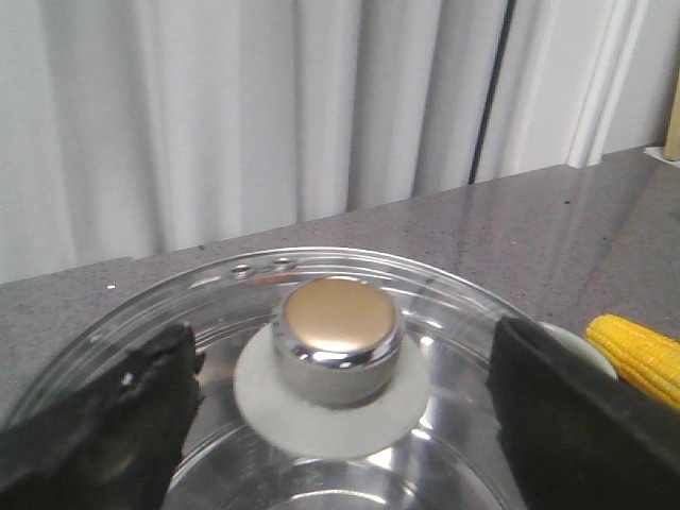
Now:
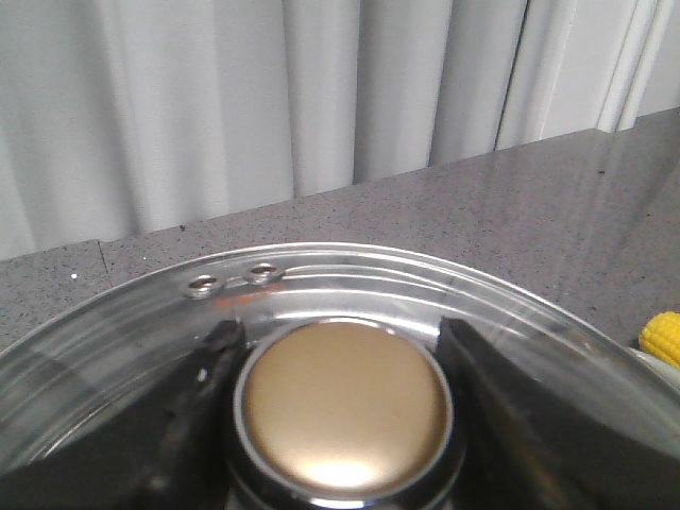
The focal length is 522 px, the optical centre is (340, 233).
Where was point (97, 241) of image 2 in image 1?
[129, 258]
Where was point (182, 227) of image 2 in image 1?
[201, 247]
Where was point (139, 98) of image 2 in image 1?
[169, 138]
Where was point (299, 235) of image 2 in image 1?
hidden
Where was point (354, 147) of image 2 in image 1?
[350, 179]
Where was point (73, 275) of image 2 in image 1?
[110, 286]
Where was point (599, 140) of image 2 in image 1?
[568, 175]
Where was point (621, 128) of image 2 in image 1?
[588, 164]
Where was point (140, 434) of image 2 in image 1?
on the gripper
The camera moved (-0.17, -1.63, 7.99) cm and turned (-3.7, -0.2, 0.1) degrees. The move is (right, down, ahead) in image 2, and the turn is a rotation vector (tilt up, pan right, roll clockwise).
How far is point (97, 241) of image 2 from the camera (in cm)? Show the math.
Same point in image 1: (129, 258)
Lens distortion: small
With the camera's turn undone = (129, 258) rotated by (3.7, 0.2, -0.1) degrees = (131, 225)
Parallax in x = 131 − 97 = 34 px
Pixels from centre = 131 − 340 = -209 px
Depth = (focal length × move right − pixels from centre × move ahead) / parallax = (522 × (-0.17) − (-209) × 7.99) / 34 = (-88.74 − (-1669.91)) / 34 = 1581.17 / 34 = 46.5 cm
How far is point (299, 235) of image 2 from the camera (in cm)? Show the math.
Same point in image 1: hidden, so can't triangulate
Estimated depth ≈ 50.0 cm
